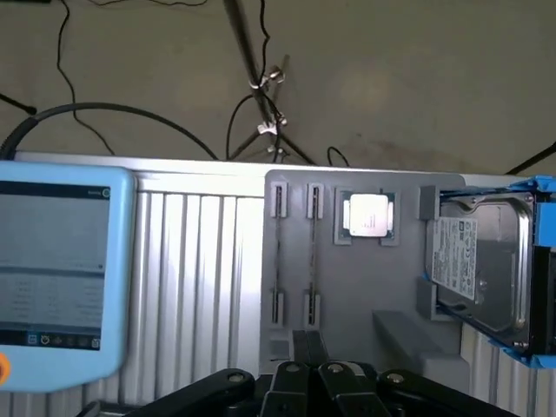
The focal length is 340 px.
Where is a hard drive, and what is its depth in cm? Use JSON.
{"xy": [493, 275], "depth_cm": 23.2}
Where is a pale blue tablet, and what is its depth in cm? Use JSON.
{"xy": [66, 215], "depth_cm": 34.4}
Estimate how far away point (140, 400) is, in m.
0.372
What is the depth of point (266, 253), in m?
0.357
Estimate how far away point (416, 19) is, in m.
1.202
